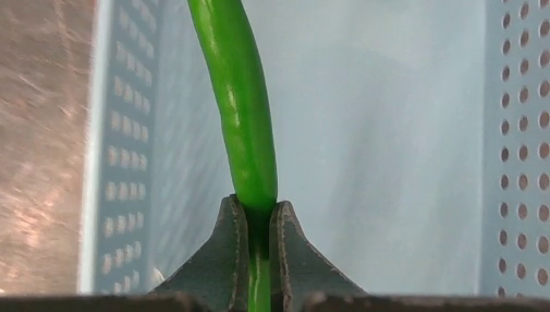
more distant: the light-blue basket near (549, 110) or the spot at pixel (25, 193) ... spot at pixel (25, 193)
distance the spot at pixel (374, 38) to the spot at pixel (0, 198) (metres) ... 0.230
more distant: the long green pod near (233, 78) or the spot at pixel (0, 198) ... spot at pixel (0, 198)
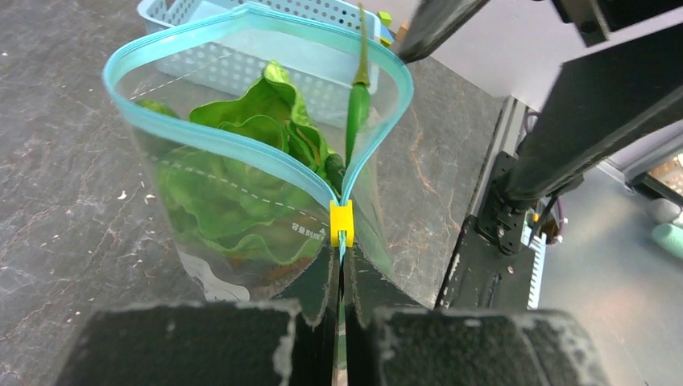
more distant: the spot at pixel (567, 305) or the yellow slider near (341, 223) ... spot at pixel (567, 305)
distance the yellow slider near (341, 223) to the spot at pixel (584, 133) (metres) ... 0.091
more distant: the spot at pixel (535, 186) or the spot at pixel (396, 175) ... spot at pixel (396, 175)
